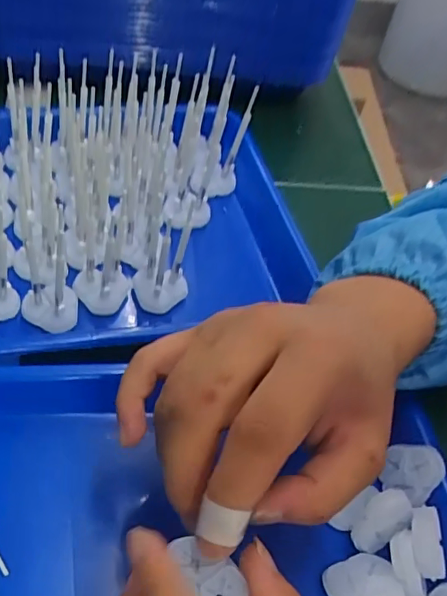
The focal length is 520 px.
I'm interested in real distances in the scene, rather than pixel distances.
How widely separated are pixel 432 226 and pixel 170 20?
31.6 cm

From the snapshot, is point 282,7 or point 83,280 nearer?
point 83,280

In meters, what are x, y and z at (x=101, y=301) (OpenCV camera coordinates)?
(-0.084, 0.006, 0.354)

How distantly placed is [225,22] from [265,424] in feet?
1.412

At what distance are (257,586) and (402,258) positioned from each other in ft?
0.645

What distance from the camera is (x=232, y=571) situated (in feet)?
0.577

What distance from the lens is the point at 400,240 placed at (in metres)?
0.319

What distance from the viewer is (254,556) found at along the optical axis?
17.8 cm

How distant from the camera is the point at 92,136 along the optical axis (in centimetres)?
42.7

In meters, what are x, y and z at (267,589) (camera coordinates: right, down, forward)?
(0.017, 0.103, 0.169)

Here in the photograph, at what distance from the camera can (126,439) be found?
0.737 feet

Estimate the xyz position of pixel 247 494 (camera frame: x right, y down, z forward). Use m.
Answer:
(0.008, 0.069, 0.172)

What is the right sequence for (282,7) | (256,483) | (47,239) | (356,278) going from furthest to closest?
(282,7), (47,239), (356,278), (256,483)

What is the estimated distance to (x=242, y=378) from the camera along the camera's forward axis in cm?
19.6

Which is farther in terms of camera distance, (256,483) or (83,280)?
(83,280)

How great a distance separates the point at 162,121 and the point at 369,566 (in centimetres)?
36.4

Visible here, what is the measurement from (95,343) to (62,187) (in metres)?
0.167

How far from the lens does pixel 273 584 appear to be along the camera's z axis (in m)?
0.169

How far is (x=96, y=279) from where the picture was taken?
0.361 metres

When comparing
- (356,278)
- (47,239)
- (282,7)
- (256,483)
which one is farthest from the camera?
(282,7)

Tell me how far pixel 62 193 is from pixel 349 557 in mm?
329

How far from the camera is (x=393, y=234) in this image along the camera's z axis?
0.325 metres

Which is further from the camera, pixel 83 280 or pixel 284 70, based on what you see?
pixel 284 70
